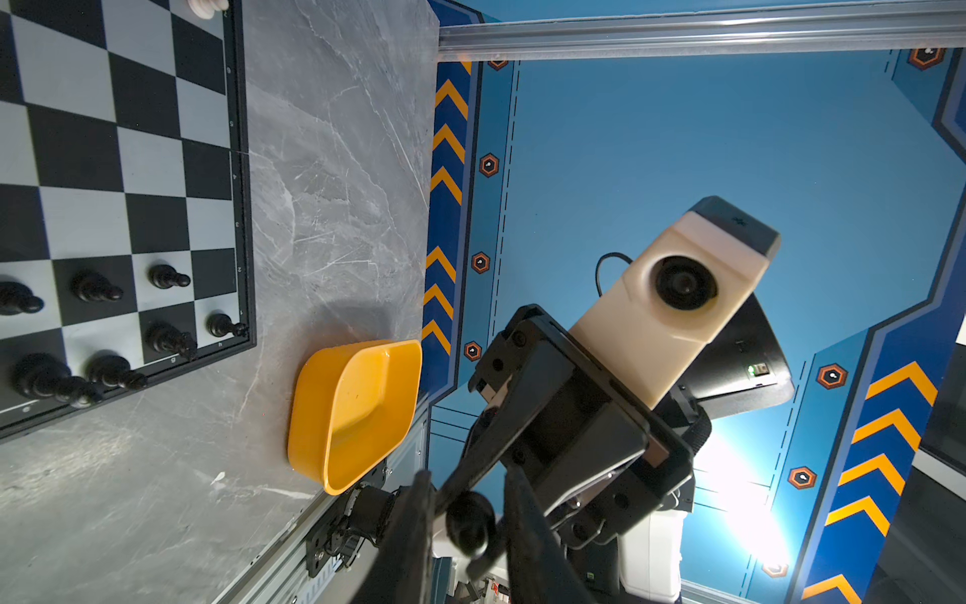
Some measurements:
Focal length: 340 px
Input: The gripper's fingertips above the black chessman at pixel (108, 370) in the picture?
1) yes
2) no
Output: 2
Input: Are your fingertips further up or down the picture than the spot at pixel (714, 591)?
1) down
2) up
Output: 2
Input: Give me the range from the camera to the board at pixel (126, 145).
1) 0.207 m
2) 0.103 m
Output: 1
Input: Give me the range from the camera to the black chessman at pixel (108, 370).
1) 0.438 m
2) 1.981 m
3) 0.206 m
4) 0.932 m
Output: 3
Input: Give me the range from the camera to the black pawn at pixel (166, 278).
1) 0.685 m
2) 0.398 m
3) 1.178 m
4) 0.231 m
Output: 4
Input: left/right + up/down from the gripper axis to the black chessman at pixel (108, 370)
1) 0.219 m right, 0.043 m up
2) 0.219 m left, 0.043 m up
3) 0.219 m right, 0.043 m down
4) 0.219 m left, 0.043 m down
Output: 4
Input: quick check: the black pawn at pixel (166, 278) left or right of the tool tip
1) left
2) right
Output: 1
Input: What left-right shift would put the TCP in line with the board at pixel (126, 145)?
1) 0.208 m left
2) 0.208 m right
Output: 1
